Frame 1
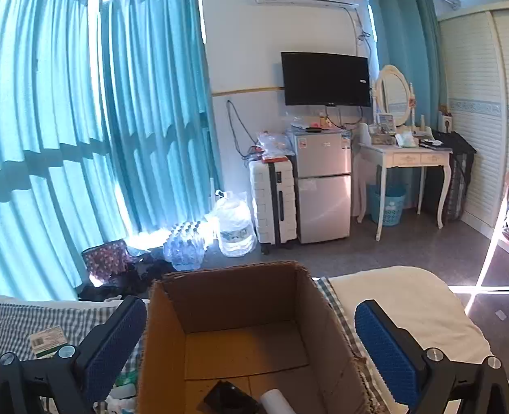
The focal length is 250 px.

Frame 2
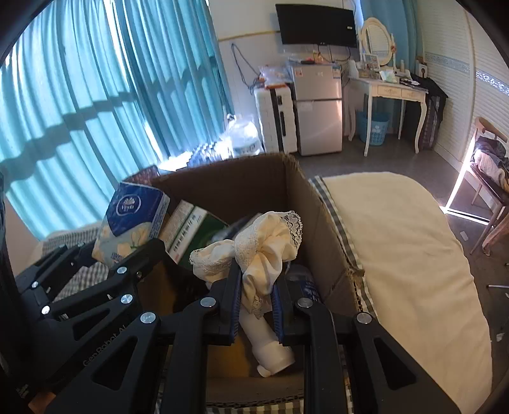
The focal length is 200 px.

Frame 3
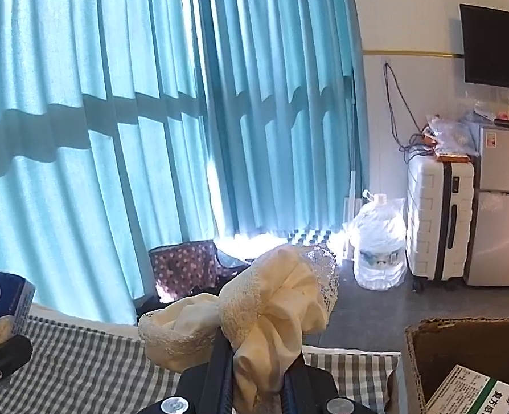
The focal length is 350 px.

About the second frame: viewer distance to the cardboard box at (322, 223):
0.19 m
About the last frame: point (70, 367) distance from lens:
0.48 m
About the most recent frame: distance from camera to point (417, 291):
1.56 m
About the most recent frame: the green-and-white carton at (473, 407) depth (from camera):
0.22 m
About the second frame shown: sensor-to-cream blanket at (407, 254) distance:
0.26 m
